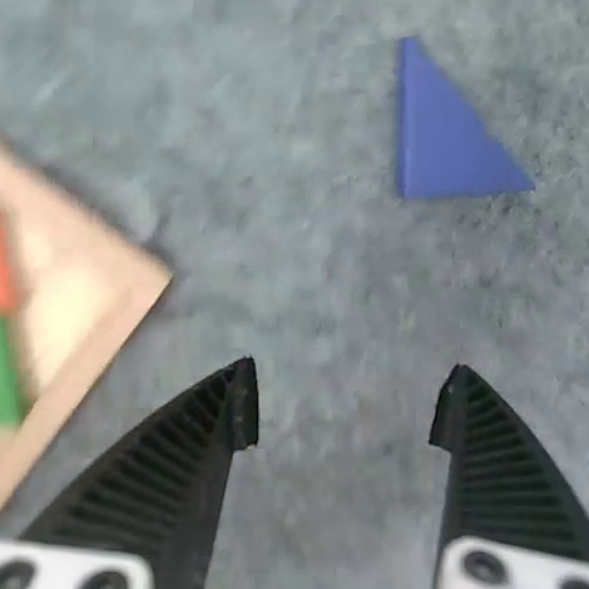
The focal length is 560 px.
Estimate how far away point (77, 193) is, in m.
0.170
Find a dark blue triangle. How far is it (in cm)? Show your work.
Position in the image: (448, 156)
Opposite edges: (397, 170), (471, 111)
Size in pixels = sqrt((471 - 397)^2 + (170 - 111)^2) = 95 px
Actual size: about 3.0 cm
Distance from the camera = focal length * actual size / size in pixels = 560 * 3.0 / 95 = 17.7 cm
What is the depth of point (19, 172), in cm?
15.7
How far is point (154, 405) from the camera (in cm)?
19.1
